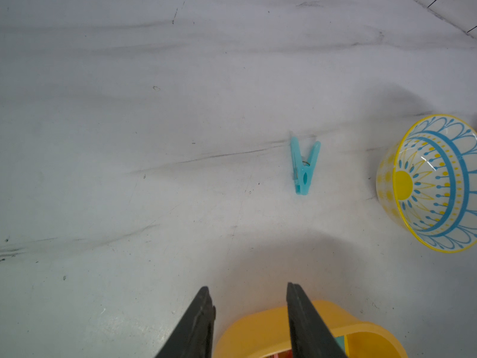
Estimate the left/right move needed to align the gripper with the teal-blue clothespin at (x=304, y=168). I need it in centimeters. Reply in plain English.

Seen from the wrist camera, the teal-blue clothespin at (x=304, y=168) is offset from the fingertips by 6.3 cm right.

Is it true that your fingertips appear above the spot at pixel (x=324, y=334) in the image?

Yes.

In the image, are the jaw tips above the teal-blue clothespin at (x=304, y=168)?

No.

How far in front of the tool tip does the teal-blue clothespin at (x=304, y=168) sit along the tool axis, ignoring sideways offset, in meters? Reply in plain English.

The approach depth from the fingertips to the teal-blue clothespin at (x=304, y=168) is about 0.129 m.

